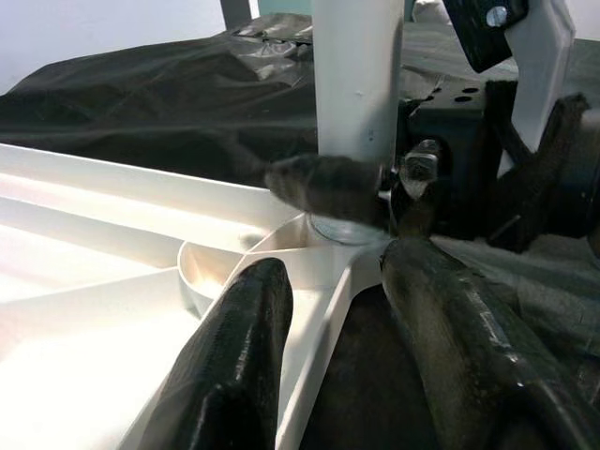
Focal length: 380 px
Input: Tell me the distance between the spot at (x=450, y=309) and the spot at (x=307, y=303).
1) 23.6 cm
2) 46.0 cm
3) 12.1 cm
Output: 3) 12.1 cm
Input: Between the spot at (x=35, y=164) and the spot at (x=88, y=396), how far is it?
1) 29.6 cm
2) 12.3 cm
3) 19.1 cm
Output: 3) 19.1 cm
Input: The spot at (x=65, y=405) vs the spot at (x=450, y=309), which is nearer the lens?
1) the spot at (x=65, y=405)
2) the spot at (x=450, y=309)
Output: 2) the spot at (x=450, y=309)
